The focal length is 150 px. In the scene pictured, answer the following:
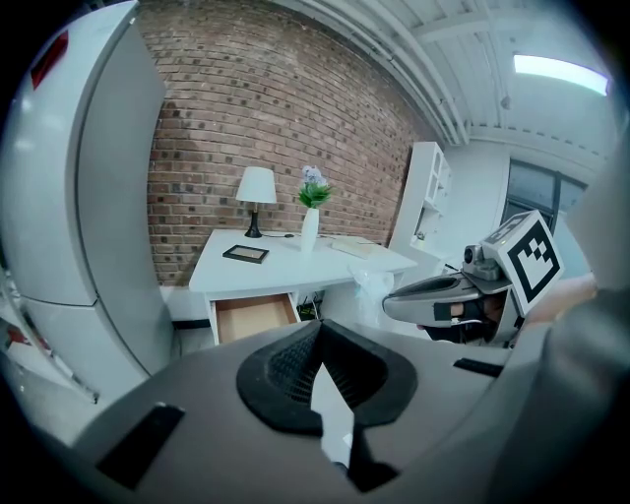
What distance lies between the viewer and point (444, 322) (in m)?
0.11

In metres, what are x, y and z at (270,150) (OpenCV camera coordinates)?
(-0.278, -0.594, 0.764)

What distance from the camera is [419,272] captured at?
53.04 inches

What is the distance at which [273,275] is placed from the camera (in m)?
0.46

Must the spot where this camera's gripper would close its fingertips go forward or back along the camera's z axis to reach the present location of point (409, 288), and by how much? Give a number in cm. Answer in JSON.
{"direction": "forward", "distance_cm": 5.9}

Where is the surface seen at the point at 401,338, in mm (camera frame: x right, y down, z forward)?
(50, 53, 74)

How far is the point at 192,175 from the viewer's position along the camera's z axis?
604 millimetres

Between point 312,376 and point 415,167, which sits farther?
point 415,167

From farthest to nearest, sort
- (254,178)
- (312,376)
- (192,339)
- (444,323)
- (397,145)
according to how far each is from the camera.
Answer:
1. (397,145)
2. (192,339)
3. (254,178)
4. (444,323)
5. (312,376)

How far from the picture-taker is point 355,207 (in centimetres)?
127.2

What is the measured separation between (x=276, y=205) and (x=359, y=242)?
678 mm

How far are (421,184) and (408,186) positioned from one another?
16.1 cm

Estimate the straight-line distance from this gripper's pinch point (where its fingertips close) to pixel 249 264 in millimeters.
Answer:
449

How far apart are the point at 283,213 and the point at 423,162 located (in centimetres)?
155.2

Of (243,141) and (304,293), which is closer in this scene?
(243,141)

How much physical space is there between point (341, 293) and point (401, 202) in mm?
1345

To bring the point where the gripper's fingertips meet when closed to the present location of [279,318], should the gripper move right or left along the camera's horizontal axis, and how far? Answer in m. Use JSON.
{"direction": "left", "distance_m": 0.167}

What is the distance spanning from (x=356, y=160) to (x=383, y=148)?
39.5cm

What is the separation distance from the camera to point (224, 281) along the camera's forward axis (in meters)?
0.37

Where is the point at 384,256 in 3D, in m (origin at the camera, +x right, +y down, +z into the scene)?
(0.442, 0.043, 0.924)

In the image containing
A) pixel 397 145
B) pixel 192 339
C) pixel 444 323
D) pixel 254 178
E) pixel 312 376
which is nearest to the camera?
pixel 312 376

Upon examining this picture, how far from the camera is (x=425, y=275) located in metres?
1.29

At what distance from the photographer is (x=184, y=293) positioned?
756 millimetres

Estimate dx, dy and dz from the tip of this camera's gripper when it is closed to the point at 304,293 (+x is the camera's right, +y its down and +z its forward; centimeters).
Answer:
(-10.9, 30.7, 107.4)

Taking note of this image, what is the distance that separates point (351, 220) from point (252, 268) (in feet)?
3.42

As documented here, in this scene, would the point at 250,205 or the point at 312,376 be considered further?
the point at 250,205

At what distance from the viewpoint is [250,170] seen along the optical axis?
0.63 meters
